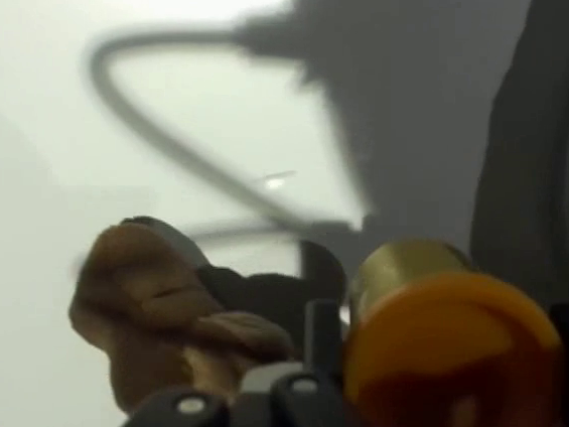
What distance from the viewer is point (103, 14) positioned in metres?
0.254

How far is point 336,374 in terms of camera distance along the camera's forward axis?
0.133m

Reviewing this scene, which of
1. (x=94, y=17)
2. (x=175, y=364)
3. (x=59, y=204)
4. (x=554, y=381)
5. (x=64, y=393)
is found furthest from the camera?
(x=64, y=393)

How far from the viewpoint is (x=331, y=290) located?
0.934 feet

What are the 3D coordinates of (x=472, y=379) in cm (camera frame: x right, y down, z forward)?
(3.9, 3.5, 15.2)

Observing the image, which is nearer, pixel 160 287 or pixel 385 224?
pixel 160 287

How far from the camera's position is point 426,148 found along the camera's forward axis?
10.34 inches

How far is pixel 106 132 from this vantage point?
26.8cm

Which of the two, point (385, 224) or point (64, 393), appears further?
point (64, 393)

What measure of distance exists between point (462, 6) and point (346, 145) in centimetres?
6.0

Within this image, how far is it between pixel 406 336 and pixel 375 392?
14mm

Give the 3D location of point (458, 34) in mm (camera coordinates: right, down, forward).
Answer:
(58, -60, 248)

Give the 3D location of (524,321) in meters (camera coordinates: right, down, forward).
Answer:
(0.049, 0.022, 0.148)

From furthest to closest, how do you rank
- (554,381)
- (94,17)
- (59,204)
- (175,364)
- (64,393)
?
(64,393), (59,204), (94,17), (175,364), (554,381)

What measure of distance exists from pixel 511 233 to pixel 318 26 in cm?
10.3

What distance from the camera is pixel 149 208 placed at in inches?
10.94

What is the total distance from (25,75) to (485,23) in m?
0.158

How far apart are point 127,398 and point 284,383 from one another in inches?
5.01

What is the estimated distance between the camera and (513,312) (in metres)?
0.147

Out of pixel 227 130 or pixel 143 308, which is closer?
pixel 143 308

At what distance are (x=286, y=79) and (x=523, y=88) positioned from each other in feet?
0.267

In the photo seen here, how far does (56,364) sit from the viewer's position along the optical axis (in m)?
0.305

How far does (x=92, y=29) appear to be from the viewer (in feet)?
0.839
